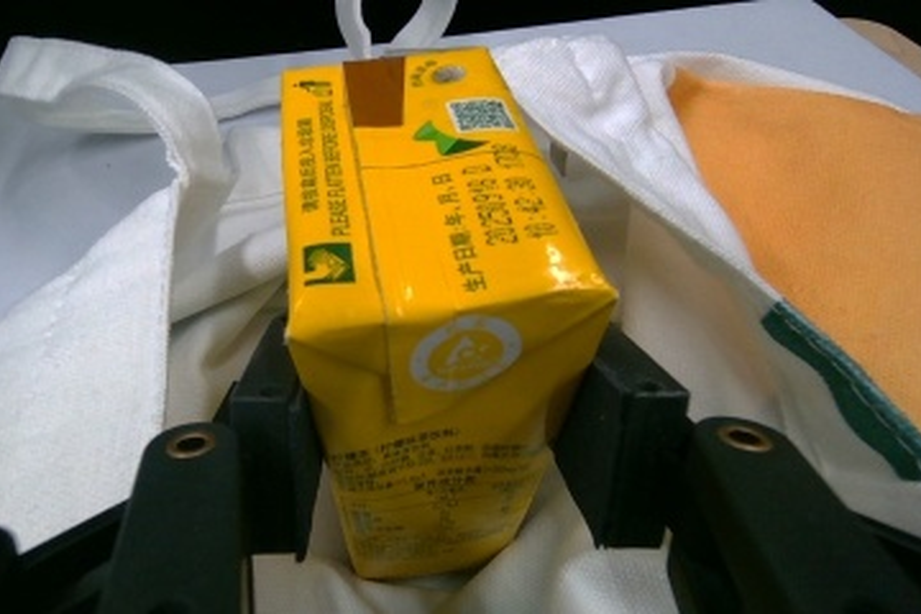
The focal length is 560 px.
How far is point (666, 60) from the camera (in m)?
0.15
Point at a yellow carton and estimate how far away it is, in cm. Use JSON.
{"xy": [454, 292], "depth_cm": 6.7}
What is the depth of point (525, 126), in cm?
8.4
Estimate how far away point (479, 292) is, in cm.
6.7
